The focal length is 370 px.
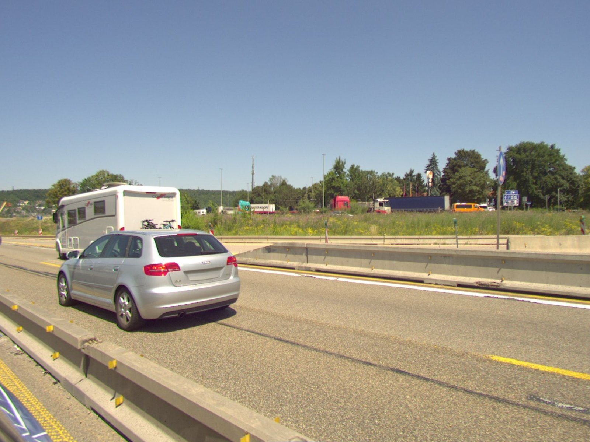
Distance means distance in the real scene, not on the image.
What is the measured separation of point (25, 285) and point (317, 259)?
754 cm

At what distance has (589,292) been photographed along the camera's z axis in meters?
6.27

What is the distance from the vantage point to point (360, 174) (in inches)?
2815

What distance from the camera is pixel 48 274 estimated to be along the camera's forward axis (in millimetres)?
11552

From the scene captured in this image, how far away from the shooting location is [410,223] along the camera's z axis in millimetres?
27039

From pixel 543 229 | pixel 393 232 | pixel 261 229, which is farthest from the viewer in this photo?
pixel 261 229

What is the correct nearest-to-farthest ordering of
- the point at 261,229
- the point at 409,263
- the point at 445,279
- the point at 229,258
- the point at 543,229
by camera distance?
the point at 229,258 → the point at 445,279 → the point at 409,263 → the point at 543,229 → the point at 261,229

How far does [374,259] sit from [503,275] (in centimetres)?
293

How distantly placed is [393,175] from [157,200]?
211 ft

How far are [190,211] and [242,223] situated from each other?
18974 mm

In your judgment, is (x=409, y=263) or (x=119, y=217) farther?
(x=119, y=217)

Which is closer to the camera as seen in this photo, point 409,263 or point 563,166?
point 409,263

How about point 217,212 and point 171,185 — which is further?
point 217,212

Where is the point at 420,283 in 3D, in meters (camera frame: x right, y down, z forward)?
(2.90, 1.40, 8.44)

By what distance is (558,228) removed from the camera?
21.4 meters

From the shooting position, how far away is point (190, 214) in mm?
13279

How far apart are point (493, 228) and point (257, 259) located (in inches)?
795

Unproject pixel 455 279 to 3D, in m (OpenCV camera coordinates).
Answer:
(3.45, 1.21, 7.84)

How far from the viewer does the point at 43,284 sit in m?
9.57

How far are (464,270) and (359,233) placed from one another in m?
15.6

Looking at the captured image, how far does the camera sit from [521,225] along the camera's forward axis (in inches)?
846

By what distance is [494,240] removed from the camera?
20.3m

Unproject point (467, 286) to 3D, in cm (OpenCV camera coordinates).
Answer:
(367, 134, 776)
